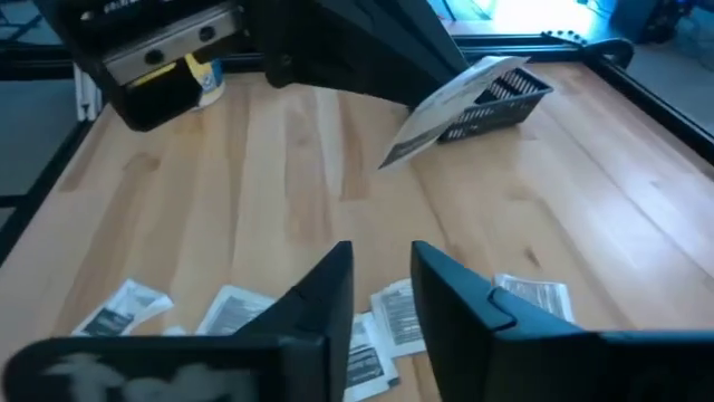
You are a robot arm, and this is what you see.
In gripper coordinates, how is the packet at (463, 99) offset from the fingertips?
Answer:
right 0.9 inches, up 1.8 inches, forward 0.8 inches
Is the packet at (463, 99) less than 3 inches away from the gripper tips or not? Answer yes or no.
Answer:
yes
